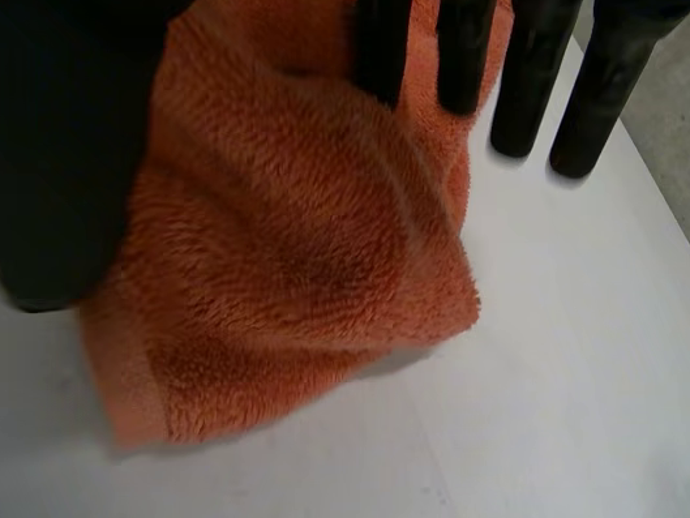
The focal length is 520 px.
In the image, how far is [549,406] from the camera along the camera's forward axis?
0.22m

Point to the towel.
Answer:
(281, 264)

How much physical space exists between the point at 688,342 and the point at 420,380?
12.87 inches

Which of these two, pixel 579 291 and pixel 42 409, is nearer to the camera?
pixel 42 409

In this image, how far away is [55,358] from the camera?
11.5 centimetres

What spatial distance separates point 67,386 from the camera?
0.373 ft

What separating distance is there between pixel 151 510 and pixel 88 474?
0.02m

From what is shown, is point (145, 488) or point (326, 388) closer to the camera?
point (145, 488)

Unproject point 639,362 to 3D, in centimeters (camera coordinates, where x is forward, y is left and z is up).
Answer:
(30.9, -18.4, -6.4)

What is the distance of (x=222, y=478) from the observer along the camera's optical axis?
124 millimetres

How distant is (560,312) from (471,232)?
72 mm

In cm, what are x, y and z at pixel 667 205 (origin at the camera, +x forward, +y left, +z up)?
(57.7, -37.3, 6.2)

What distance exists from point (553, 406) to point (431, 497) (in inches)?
3.72

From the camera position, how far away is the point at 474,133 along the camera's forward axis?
0.30m

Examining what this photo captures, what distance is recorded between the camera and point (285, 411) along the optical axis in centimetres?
13.8

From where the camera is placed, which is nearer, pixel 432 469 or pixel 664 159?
pixel 432 469

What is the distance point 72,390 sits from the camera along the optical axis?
4.49 inches

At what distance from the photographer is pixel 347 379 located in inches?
6.24
